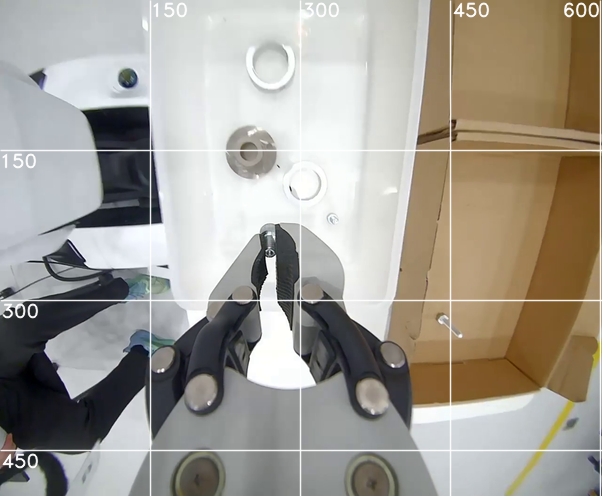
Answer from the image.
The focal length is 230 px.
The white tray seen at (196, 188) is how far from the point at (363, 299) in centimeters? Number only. 25.7
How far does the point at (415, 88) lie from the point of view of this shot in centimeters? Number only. 15.2
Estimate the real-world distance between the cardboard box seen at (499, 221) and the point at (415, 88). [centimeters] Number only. 23.3
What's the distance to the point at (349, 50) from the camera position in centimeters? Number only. 22.2
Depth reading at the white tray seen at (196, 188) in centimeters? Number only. 26.7
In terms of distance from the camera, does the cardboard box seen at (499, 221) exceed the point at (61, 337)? No.
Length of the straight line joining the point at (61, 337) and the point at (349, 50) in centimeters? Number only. 182.9
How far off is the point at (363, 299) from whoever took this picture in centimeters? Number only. 30.4
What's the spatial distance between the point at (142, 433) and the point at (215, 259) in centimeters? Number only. 181.3
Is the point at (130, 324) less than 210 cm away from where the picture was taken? Yes.
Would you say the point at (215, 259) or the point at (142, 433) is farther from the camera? point at (142, 433)
